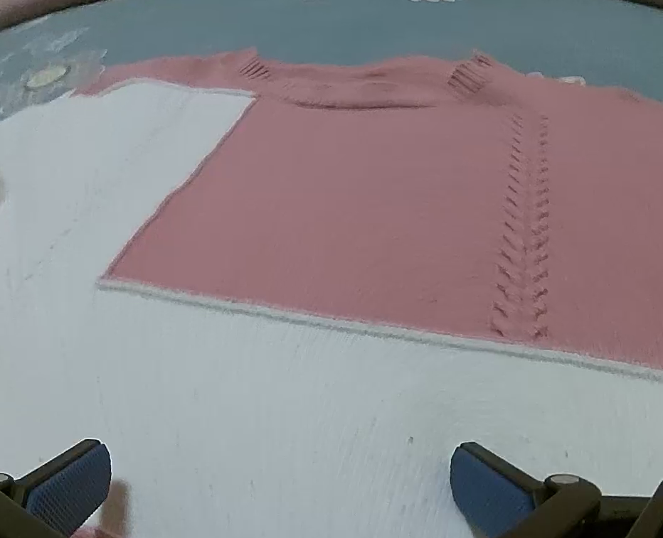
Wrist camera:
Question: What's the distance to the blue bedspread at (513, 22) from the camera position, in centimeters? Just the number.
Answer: 52.1

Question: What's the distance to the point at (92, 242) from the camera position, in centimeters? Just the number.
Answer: 24.5

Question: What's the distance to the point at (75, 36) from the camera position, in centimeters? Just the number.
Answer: 66.8

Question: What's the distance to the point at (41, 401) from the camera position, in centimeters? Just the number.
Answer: 17.2

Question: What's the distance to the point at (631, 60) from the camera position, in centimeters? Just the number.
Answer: 43.1

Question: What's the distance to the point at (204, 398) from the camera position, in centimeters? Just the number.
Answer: 17.0

